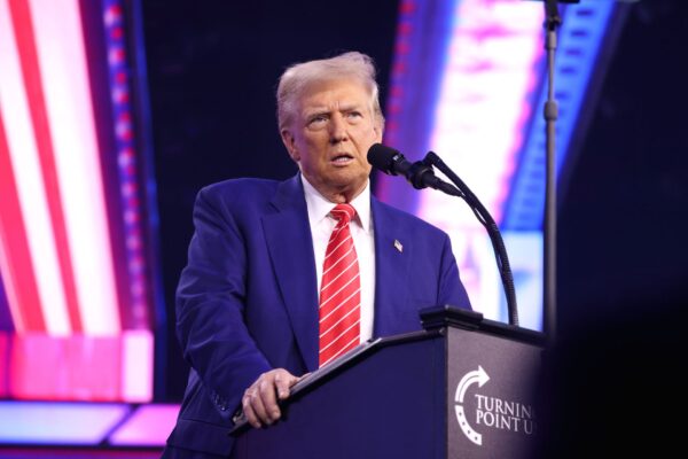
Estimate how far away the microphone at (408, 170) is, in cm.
860.9
